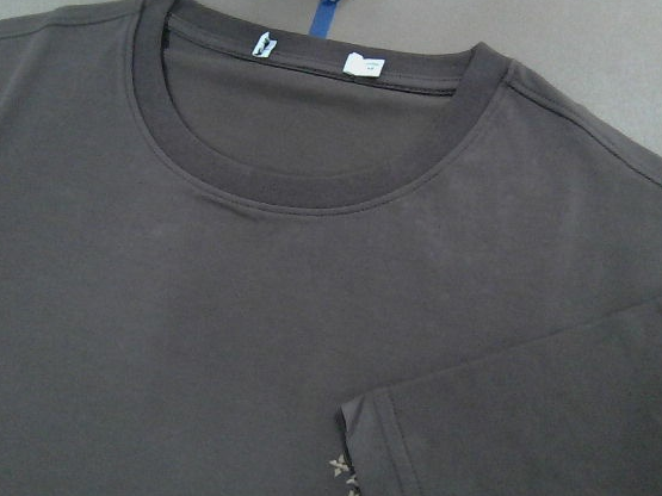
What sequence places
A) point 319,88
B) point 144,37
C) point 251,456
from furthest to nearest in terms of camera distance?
point 144,37
point 319,88
point 251,456

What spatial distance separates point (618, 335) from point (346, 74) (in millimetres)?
177

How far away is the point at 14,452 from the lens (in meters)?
0.233

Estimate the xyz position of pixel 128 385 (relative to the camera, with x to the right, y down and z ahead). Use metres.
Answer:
(-0.088, 0.060, 0.239)

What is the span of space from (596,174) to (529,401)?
4.30 inches

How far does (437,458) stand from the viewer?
0.217 m

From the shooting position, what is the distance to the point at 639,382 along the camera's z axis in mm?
220

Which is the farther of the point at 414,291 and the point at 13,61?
the point at 13,61

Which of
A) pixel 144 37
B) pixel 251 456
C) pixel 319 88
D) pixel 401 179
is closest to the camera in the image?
pixel 251 456

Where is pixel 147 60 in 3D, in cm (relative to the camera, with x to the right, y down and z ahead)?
(-10.0, -10.2, 30.0)

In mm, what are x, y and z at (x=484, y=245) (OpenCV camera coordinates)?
(69, -1, 246)

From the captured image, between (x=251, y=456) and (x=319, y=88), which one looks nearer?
(x=251, y=456)

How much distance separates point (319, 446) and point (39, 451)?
0.118 metres

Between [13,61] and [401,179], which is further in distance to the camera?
[13,61]

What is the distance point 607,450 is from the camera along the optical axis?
212 mm

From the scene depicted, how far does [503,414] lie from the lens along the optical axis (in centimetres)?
22.0

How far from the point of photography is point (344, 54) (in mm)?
289

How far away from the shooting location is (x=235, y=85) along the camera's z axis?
11.40 inches

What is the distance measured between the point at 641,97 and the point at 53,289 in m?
0.295

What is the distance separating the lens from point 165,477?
0.735 feet

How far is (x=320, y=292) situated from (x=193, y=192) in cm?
8.1

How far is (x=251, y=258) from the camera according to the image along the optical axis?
0.835 feet

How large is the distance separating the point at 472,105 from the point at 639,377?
14.3cm
